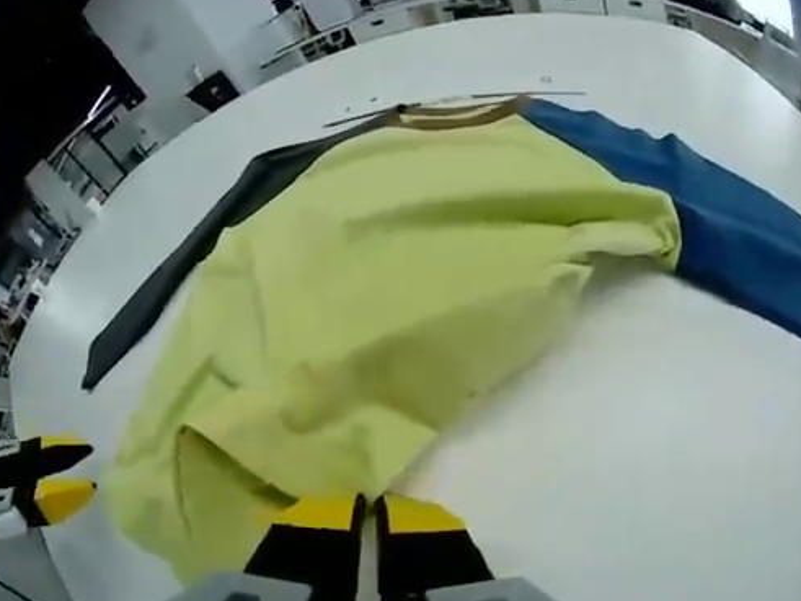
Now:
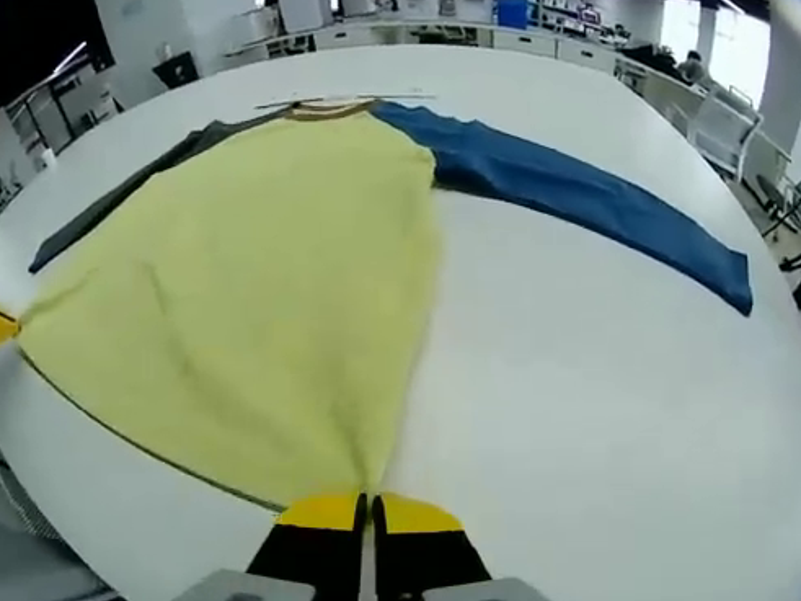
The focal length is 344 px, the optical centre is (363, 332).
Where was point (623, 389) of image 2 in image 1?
out of view
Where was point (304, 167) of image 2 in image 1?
[478, 258]
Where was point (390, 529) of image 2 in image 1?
on the gripper
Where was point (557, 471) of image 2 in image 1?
out of view
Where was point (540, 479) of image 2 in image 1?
out of view
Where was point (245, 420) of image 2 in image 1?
out of view
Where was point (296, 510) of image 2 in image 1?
on the gripper
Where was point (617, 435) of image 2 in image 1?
out of view
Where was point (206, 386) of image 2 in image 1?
out of view
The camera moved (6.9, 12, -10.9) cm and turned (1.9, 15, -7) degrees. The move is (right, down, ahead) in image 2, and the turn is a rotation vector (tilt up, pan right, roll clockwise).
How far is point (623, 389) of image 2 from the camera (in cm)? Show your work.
Match in image 1: out of view, so can't triangulate
Depth ≈ 13.3 cm
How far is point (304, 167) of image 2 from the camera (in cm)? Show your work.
Match in image 1: (478, 258)
Lens distortion: too large to triangulate
Depth ≈ 27.5 cm
